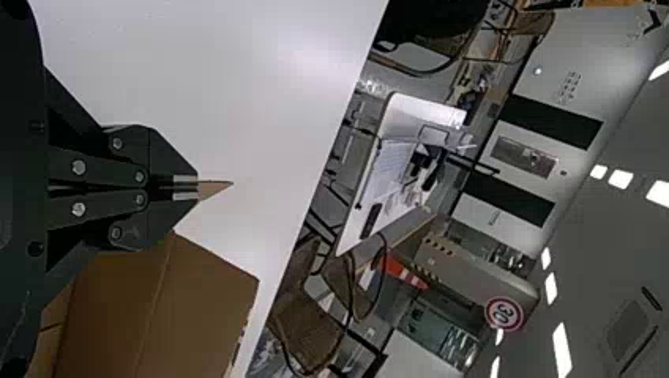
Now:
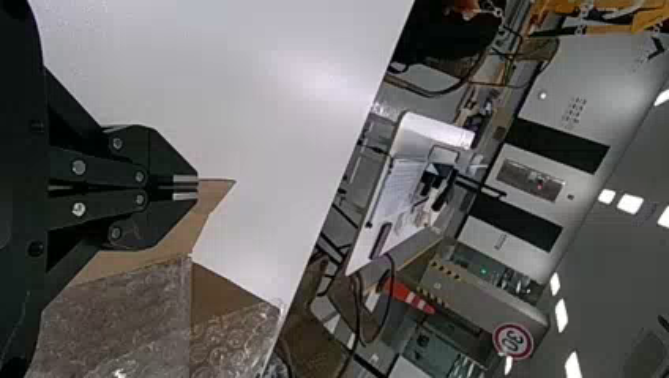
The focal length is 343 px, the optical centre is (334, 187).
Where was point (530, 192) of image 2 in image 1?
[524, 169]
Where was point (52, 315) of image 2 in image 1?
hidden
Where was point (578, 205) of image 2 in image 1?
[570, 181]
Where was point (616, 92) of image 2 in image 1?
[611, 66]
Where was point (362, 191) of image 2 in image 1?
[352, 172]
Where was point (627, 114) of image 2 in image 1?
[621, 89]
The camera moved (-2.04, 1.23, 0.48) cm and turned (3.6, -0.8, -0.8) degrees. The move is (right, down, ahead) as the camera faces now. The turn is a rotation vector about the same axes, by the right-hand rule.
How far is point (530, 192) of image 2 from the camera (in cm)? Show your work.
Same point in image 1: (524, 169)
Lens distortion: small
With the camera's turn undone = (524, 169) rotated by (-3.6, 0.8, 0.8) degrees = (530, 193)
Disparity in y = 193 - 192 = 1 px, too small to triangulate
Depth ~ 782.8 cm
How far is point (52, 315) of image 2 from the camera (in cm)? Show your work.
Same point in image 1: hidden, so can't triangulate
Depth ~ 21.5 cm
